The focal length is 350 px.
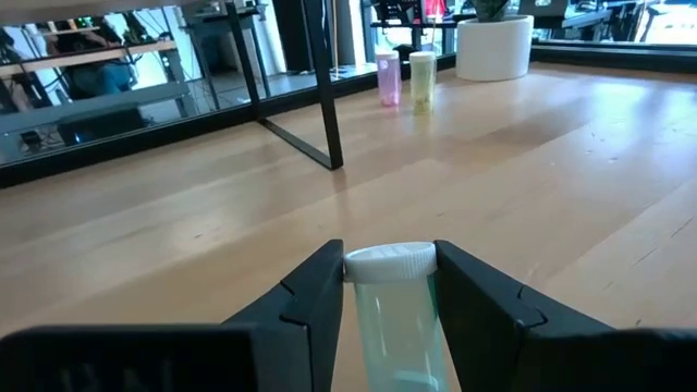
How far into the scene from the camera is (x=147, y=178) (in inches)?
12.81

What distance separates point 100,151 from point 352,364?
1.245ft

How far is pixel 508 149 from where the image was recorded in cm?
29.0

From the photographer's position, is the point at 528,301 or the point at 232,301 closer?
the point at 528,301

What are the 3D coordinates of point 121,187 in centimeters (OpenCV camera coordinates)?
(-20.5, -1.0, 31.2)

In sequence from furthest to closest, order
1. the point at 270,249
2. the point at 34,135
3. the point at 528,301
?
1. the point at 34,135
2. the point at 270,249
3. the point at 528,301

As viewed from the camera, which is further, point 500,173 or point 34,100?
point 34,100

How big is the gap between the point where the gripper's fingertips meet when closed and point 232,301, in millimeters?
100

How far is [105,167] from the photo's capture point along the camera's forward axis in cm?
36.2

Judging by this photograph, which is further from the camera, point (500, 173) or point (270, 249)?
point (500, 173)

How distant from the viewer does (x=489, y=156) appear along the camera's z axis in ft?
0.93

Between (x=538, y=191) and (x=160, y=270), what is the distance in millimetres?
239

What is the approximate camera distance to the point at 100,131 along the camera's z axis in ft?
8.51

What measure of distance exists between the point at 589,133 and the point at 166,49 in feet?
11.24

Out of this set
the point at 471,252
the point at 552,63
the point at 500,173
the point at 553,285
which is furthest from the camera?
the point at 552,63

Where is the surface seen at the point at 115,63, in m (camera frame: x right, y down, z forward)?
(-2.102, -1.211, 3.110)

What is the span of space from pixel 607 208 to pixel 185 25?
3.81 m

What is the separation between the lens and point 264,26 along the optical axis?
12.579 ft

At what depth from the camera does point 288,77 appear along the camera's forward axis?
4242 mm

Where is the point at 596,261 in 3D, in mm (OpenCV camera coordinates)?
(118, 30, 169)

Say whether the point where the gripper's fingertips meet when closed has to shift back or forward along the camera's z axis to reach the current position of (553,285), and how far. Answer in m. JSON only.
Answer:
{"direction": "forward", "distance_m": 0.050}

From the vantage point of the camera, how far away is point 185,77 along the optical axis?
322.2cm

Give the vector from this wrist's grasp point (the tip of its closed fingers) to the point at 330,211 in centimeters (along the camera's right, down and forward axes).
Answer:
(-2.4, -1.1, 12.7)

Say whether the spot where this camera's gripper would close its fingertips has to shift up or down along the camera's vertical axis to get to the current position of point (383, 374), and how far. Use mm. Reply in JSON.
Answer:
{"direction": "down", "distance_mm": 31}

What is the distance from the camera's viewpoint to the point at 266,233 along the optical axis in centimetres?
22.3

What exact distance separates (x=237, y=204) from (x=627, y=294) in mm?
234

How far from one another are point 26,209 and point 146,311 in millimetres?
212
